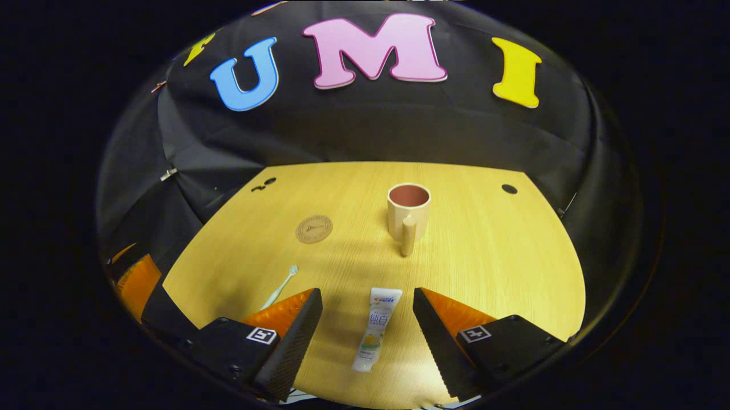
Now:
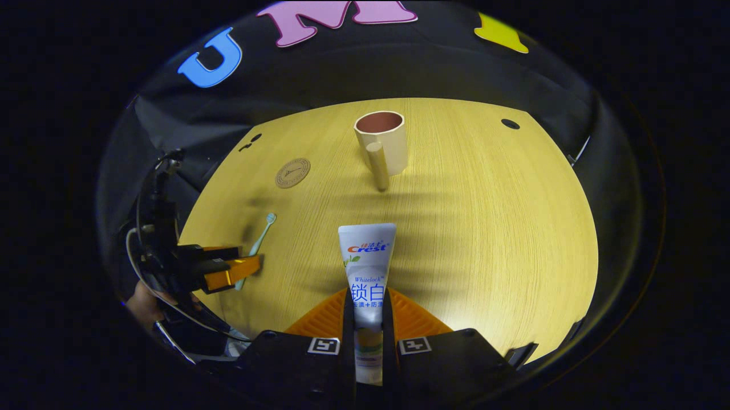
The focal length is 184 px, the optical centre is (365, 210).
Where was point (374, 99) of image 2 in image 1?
[390, 161]
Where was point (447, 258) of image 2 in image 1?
hidden
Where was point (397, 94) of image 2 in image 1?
[411, 158]
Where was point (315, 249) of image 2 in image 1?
[341, 305]
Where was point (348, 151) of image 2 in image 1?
[370, 215]
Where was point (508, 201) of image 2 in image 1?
[507, 262]
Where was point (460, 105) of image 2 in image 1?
[466, 172]
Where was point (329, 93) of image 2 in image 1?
[350, 150]
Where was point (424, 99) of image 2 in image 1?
[435, 166]
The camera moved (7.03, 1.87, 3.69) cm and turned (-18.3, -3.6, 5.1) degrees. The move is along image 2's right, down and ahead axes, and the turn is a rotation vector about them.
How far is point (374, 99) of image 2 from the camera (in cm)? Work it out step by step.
Match in image 1: (390, 161)
Lens distortion: too large to triangulate
Estimated depth ~ 50.5 cm
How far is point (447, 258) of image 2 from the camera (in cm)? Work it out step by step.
Match in image 1: hidden, so can't triangulate
Estimated depth ~ 22.5 cm
